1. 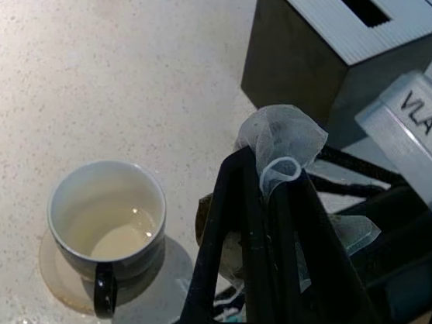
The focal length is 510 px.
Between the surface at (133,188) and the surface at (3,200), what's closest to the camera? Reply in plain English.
Should be the surface at (133,188).
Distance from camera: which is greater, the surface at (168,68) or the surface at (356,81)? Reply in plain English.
The surface at (168,68) is the farther one.
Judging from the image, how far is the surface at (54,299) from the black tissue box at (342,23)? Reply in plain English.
I'd say 0.349 m.
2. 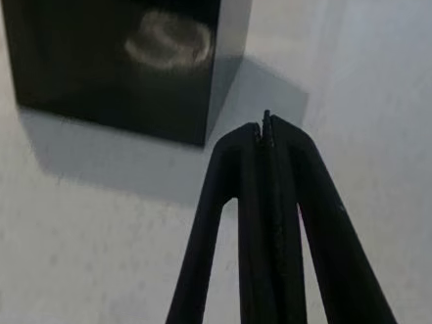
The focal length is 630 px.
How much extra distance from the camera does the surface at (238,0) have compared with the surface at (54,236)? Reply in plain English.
Something like 0.051 m.
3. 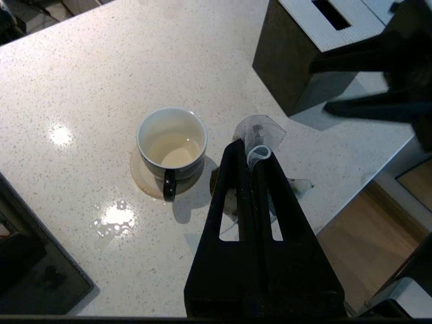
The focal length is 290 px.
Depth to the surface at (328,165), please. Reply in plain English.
I'd estimate 0.486 m.
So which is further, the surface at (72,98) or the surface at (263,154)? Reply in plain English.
The surface at (72,98) is more distant.
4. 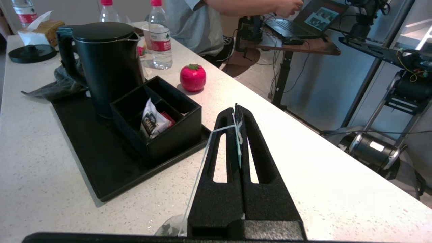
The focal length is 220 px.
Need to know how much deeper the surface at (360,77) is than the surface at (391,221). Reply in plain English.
Just about 0.991 m.
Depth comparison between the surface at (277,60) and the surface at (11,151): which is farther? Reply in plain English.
The surface at (277,60), it's more distant.
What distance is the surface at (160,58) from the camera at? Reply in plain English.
Its depth is about 0.714 m.
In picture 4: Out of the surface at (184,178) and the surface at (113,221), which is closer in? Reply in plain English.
That's the surface at (113,221).
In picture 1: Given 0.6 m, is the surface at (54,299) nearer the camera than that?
yes
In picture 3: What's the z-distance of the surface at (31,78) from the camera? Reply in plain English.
Its depth is about 0.501 m.
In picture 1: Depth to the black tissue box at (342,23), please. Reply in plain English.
I'd say 0.448 m.
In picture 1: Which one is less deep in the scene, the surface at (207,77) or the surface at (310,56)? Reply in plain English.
Pretty sure it's the surface at (310,56).
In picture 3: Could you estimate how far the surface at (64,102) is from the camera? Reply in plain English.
It's roughly 0.489 m from the lens.
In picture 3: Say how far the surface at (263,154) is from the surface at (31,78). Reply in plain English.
Straight line: 0.529 m.
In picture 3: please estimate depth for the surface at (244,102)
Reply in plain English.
Somewhere near 0.523 m.
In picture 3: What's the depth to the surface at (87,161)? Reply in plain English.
0.451 m.
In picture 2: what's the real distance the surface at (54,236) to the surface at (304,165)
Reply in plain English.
Approximately 0.235 m.
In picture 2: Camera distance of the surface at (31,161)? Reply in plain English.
Around 0.367 m.
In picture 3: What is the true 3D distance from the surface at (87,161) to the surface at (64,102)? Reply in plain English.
approx 0.117 m
